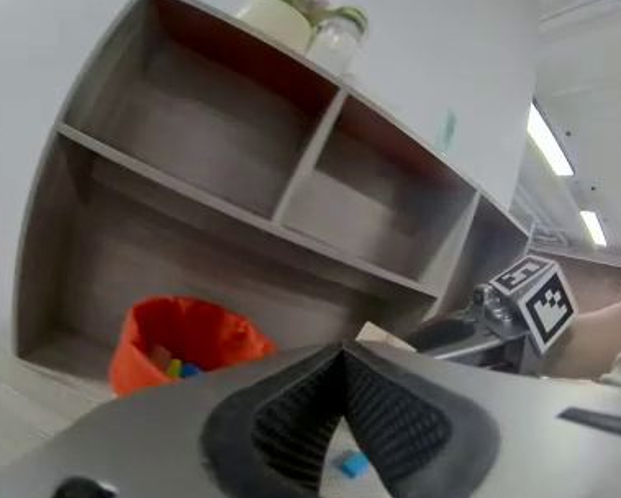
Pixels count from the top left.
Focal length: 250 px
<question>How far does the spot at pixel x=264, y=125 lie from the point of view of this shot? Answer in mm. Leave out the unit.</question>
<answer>388</answer>
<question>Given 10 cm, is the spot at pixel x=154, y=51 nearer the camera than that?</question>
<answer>Nope</answer>
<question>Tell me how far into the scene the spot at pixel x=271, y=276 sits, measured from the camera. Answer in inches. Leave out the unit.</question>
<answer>17.5</answer>
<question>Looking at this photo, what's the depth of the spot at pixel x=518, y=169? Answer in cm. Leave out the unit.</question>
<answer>61.0</answer>
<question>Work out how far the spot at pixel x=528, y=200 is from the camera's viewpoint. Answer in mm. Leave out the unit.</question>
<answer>2658</answer>
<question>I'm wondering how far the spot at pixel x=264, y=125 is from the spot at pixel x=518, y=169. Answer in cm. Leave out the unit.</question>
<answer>77.5</answer>
